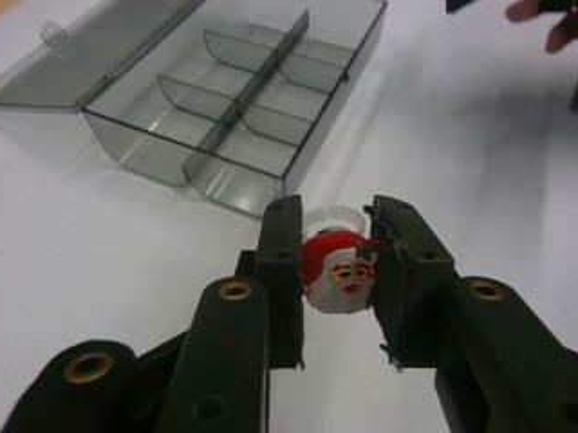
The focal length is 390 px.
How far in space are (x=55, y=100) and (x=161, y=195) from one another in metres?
0.126

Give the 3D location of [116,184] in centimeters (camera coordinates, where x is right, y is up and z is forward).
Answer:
(-10.6, 1.9, 24.3)

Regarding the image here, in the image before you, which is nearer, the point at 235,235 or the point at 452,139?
the point at 235,235

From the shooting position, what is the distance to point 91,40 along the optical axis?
1.074 feet

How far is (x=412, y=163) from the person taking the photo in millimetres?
252

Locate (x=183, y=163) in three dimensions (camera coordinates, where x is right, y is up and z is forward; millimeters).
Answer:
(-57, 29, 213)

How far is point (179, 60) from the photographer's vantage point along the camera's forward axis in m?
0.281

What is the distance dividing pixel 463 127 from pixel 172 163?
7.71 inches

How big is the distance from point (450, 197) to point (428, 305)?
182mm

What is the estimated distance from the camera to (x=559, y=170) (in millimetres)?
248

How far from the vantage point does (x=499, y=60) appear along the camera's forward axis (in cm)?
31.1

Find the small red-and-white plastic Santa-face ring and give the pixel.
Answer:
(340, 271)

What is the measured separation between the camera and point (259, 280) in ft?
0.242

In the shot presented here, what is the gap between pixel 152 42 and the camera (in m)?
0.252

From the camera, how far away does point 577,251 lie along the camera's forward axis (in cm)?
21.5

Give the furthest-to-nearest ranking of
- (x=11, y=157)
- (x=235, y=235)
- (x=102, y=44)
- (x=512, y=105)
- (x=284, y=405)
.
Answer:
(x=102, y=44), (x=512, y=105), (x=11, y=157), (x=235, y=235), (x=284, y=405)

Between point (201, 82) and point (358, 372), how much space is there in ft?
0.754

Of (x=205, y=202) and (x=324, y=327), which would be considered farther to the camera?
(x=205, y=202)
